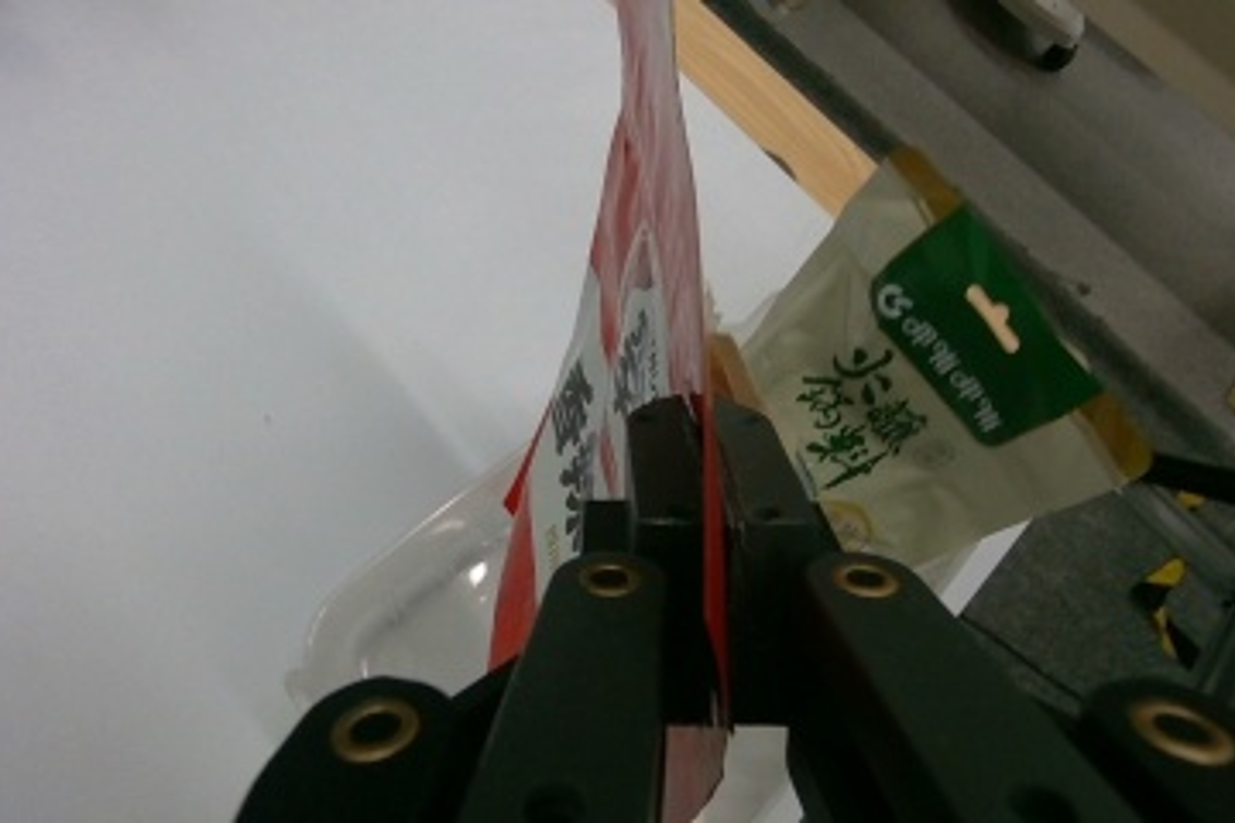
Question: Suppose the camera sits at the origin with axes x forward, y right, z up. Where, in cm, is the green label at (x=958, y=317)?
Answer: [24.5, 11.0, 3.1]

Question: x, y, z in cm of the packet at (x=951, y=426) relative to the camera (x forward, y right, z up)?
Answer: [26.5, 11.6, -0.6]

